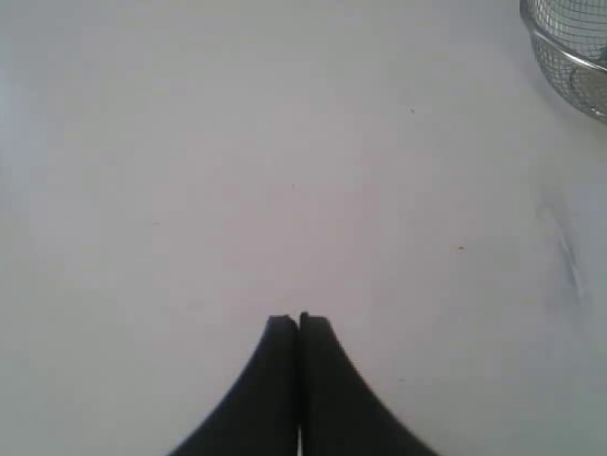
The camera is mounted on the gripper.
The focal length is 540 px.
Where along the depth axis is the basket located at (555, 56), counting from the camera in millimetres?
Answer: 336
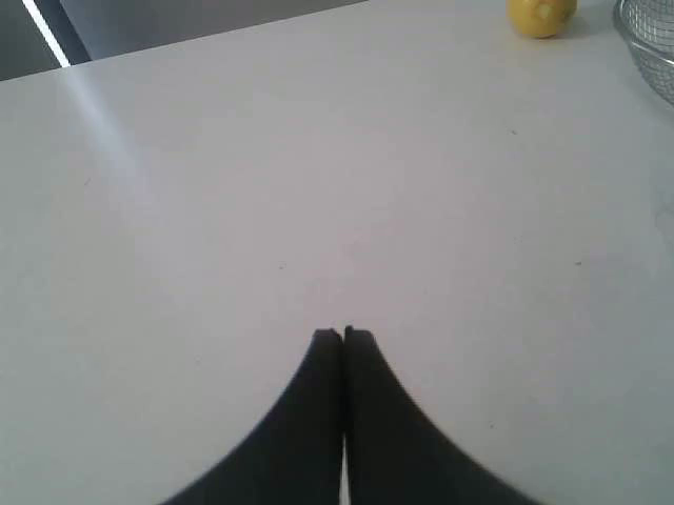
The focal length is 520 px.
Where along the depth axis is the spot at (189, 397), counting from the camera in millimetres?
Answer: 259
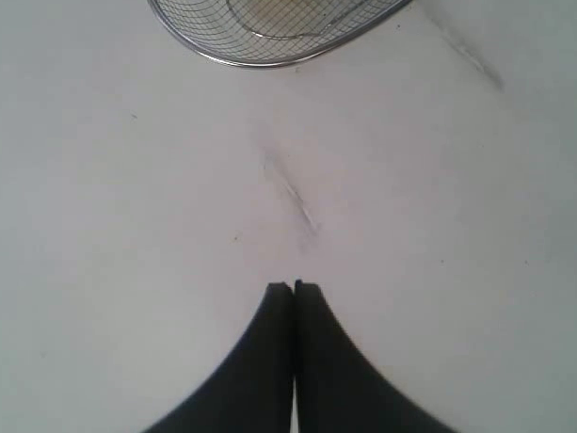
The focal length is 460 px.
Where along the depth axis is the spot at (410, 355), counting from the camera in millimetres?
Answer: 334
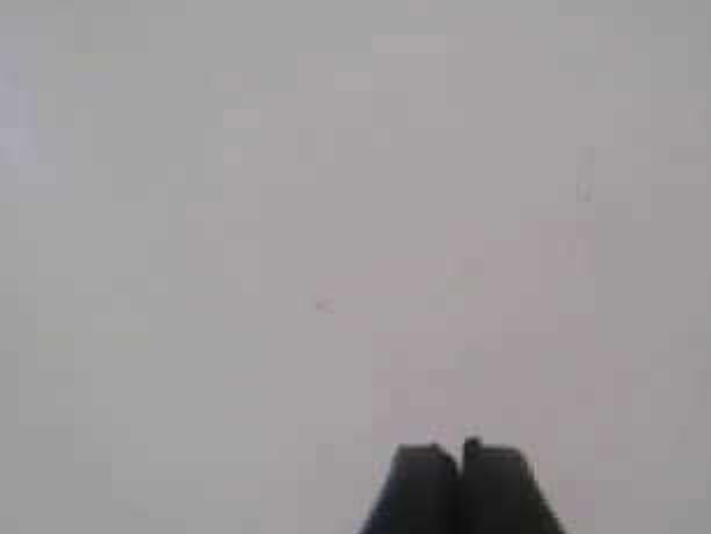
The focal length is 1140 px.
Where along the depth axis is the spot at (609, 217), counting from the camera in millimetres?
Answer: 320
